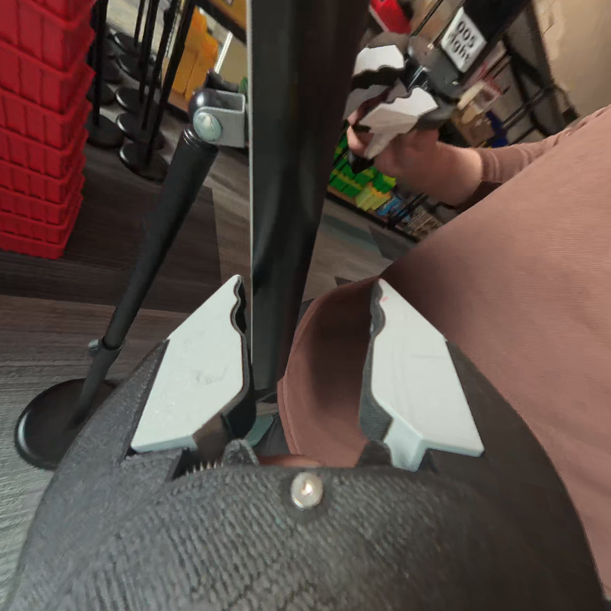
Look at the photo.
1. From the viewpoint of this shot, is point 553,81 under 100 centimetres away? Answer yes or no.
no
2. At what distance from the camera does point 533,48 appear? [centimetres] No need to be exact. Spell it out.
two hundred one centimetres
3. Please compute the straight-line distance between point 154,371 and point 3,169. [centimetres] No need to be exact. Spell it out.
one hundred one centimetres
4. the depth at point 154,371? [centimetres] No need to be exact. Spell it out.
eight centimetres
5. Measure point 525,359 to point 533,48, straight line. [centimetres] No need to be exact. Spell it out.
three hundred seventeen centimetres
